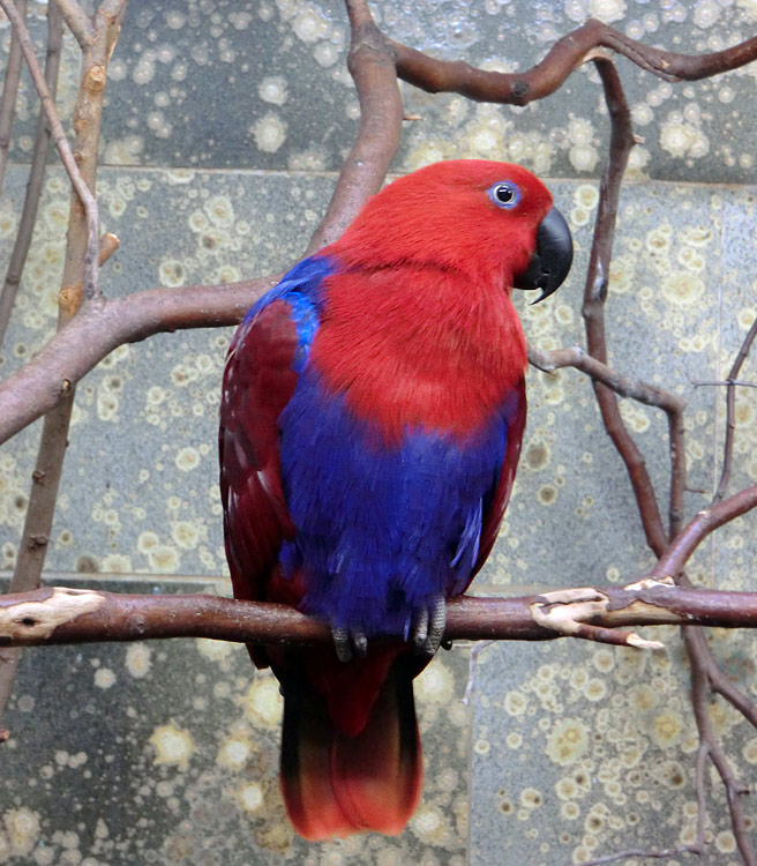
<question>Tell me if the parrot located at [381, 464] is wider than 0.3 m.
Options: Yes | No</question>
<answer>No</answer>
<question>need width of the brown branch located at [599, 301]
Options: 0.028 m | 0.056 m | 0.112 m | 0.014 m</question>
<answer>0.014 m</answer>
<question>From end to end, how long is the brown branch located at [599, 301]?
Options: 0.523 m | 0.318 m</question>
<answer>0.318 m</answer>
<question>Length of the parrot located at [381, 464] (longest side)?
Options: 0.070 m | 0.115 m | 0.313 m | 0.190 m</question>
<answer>0.313 m</answer>
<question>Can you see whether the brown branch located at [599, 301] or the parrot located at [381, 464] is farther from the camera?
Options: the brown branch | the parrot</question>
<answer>the brown branch</answer>
